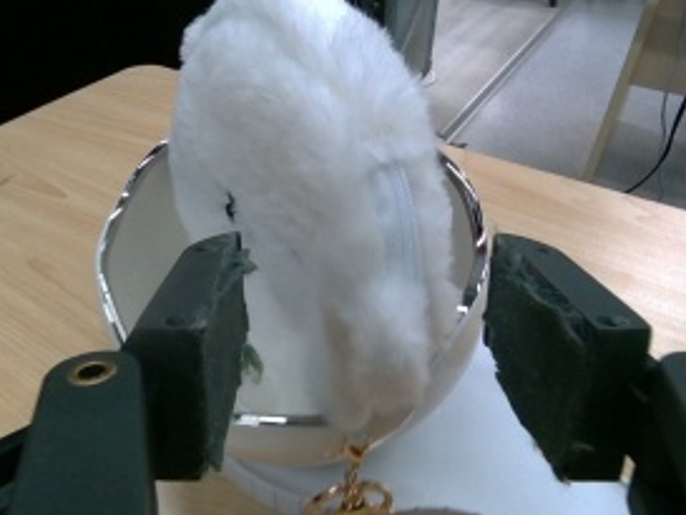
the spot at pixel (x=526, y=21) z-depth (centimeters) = 261.8
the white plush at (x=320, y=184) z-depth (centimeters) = 11.4
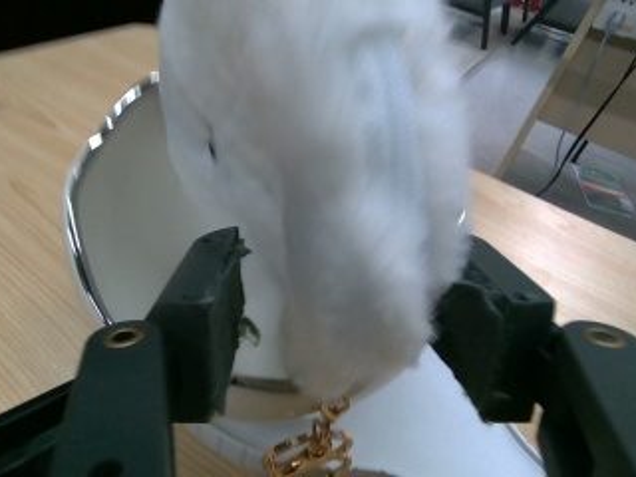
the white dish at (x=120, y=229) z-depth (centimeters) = 14.8
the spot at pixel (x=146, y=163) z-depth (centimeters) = 16.1
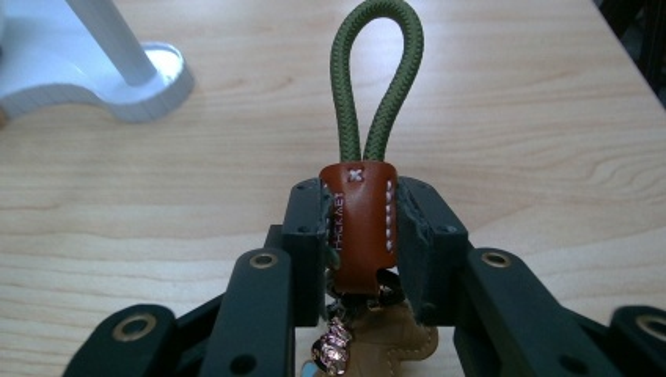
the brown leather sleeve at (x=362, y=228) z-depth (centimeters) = 9.2
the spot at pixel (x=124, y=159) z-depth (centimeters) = 19.8
